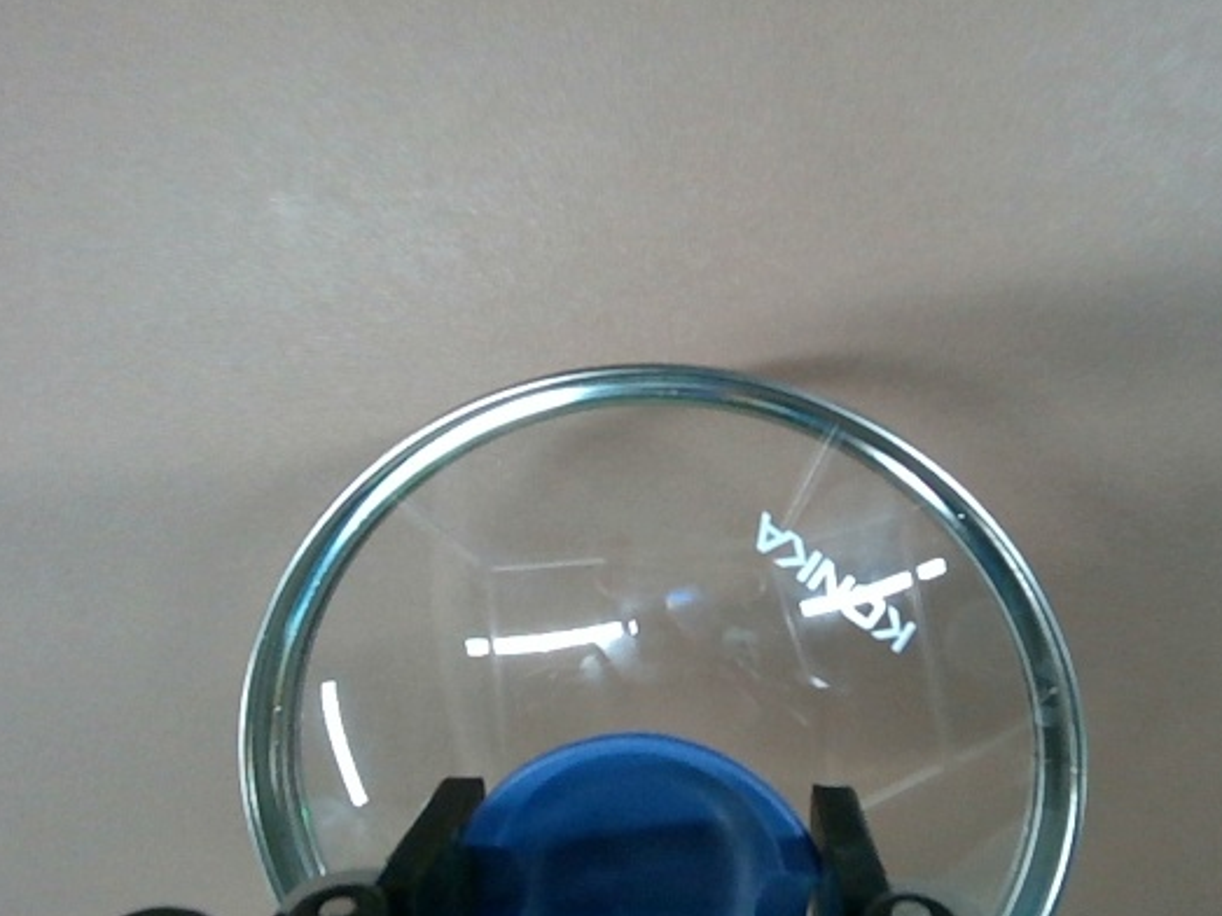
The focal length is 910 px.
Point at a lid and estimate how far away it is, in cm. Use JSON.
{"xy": [709, 557], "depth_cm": 24.9}
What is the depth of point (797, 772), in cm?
26.0
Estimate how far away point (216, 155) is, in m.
0.24
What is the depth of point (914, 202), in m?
0.24
